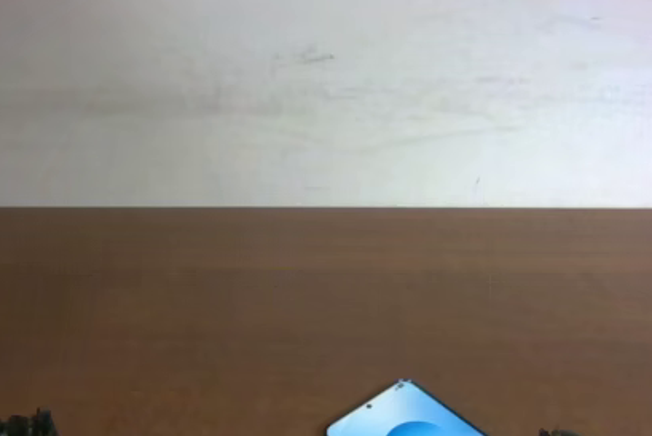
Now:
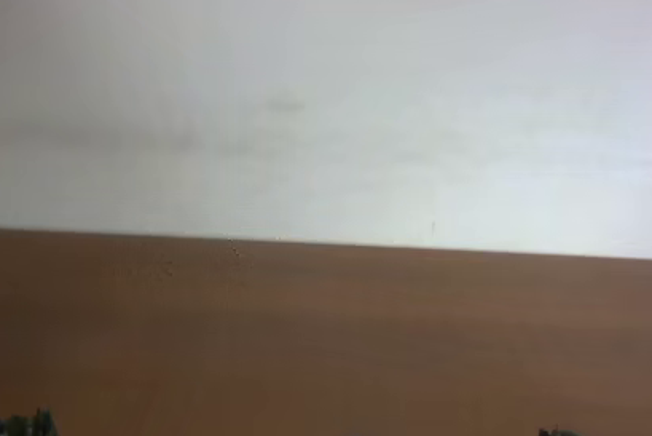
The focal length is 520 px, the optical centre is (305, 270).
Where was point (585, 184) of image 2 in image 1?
[644, 125]
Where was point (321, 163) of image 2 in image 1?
[354, 119]
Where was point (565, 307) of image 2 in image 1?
[630, 255]
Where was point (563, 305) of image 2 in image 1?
[628, 254]
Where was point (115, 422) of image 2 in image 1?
[143, 372]
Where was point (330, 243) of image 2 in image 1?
[367, 207]
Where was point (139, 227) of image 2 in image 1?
[169, 200]
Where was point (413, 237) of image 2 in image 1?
[456, 196]
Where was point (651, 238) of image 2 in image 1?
out of view
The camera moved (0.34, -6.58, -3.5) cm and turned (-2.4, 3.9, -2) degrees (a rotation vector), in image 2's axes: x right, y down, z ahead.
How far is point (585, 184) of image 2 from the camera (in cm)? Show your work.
In image 1: (644, 125)
Lens distortion: small
Without the rotation = (644, 125) rotated by (2.4, -3.9, 2) degrees = (604, 119)
Disparity in y = 119 − 184 = -65 px
Pixels from centre = 119 − 270 = -151 px
Depth = (focal length × move down − pixels from centre × move ahead) ÷ disparity = (520 × (-6.58) − (-151) × (-3.5)) ÷ (-65) = (-3421.6 − 528.5) ÷ (-65) = -3950.1 ÷ (-65) = 60.8 cm
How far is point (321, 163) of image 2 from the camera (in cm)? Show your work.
In image 1: (354, 119)
Lens distortion: small
Without the rotation = (354, 119) rotated by (2.4, -3.9, 2) degrees = (325, 97)
Disparity in y = 97 − 163 = -66 px
Pixels from centre = 97 − 270 = -173 px
Depth = (focal length × move down − pixels from centre × move ahead) ÷ disparity = (520 × (-6.58) − (-173) × (-3.5)) ÷ (-66) = (-3421.6 − 605.5) ÷ (-66) = -4027.1 ÷ (-66) = 61.0 cm
